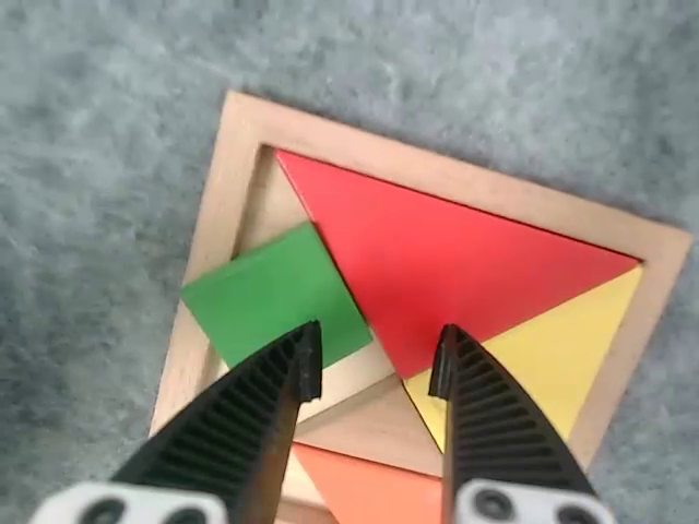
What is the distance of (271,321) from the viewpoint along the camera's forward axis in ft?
0.413

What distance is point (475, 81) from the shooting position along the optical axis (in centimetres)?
12.1

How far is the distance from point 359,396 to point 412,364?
0.73 inches

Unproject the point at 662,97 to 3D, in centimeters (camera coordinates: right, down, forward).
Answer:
(7.8, -3.9, 12.2)

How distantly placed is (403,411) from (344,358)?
0.85 inches

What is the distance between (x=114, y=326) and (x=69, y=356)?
16mm

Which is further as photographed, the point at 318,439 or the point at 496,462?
the point at 318,439

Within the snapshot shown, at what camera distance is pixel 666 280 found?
12.5cm

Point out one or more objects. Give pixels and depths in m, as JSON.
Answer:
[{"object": "red triangle", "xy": [437, 257], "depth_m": 0.125}, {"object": "yellow triangle", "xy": [557, 349], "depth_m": 0.130}, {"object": "wooden tray", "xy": [235, 121], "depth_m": 0.120}]

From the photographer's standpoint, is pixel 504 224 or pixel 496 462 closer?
pixel 496 462

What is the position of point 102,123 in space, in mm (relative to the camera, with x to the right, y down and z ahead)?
(-60, -33, 124)

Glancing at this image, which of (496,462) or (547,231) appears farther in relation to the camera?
(547,231)

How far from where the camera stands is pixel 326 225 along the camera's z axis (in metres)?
0.124

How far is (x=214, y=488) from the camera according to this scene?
0.077 m

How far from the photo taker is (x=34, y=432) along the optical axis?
0.469ft

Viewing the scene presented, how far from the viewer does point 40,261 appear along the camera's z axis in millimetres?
132

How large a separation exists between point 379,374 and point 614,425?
0.069 meters

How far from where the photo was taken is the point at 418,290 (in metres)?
0.127
